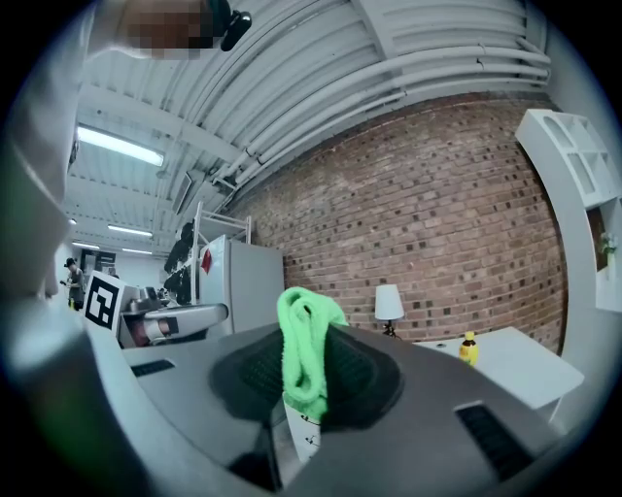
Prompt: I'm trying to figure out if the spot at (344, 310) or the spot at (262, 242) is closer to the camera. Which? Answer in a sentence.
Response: Comparing the spot at (344, 310) with the spot at (262, 242), the nearer to the camera is the spot at (344, 310).

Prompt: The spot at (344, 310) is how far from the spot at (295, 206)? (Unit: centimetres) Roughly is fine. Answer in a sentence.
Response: The direct distance between the spot at (295, 206) and the spot at (344, 310) works out to 103 cm.

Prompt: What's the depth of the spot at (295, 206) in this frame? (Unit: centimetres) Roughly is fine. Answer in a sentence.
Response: The spot at (295, 206) sits 141 cm from the camera.

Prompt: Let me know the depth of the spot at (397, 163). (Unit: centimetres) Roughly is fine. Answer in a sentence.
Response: Seen from the camera, the spot at (397, 163) lies at a depth of 92 cm.

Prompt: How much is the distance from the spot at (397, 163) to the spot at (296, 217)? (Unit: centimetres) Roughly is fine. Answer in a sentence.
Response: The spot at (397, 163) and the spot at (296, 217) are 97 cm apart.

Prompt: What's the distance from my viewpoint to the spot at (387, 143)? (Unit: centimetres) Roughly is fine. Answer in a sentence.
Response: From the lens, the spot at (387, 143) is about 98 cm away.

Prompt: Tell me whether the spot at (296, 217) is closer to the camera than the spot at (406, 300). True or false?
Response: false

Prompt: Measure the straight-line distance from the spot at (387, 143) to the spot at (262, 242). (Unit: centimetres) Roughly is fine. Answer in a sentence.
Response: The segment joining the spot at (387, 143) and the spot at (262, 242) has a length of 156 cm.

